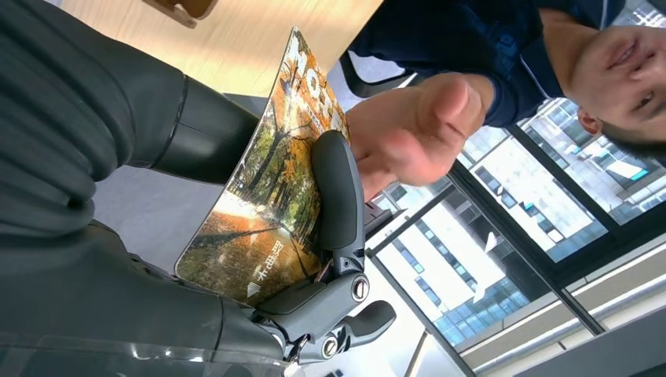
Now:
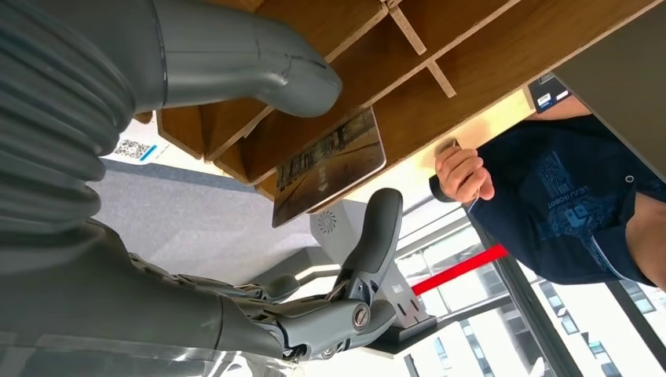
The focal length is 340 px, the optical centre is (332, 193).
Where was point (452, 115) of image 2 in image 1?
out of view
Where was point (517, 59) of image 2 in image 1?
out of view
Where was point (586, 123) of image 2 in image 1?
out of view
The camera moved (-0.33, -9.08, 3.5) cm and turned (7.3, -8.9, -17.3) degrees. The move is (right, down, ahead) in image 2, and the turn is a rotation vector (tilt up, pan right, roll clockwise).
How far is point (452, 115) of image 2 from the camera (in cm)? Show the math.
Match in image 1: out of view, so can't triangulate
Depth ≈ 14.0 cm
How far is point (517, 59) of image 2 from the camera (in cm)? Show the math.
Match in image 1: out of view, so can't triangulate
Depth ≈ 13.0 cm
